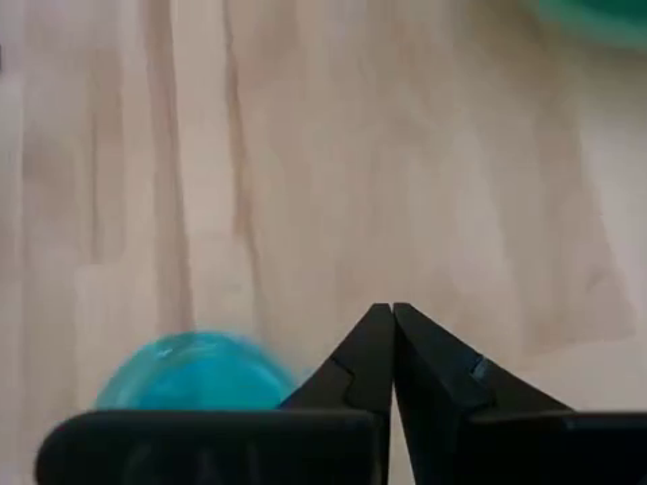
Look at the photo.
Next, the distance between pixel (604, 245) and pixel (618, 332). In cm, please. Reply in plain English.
~4 centimeters

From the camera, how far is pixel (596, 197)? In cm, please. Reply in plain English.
It's about 21 centimeters away.

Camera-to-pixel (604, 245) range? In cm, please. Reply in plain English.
Roughly 20 centimeters.

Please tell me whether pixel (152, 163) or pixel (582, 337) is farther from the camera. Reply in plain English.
Pixel (152, 163) is farther.

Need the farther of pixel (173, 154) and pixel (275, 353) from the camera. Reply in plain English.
Pixel (173, 154) lies farther out.

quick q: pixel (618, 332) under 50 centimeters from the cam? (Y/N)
Y

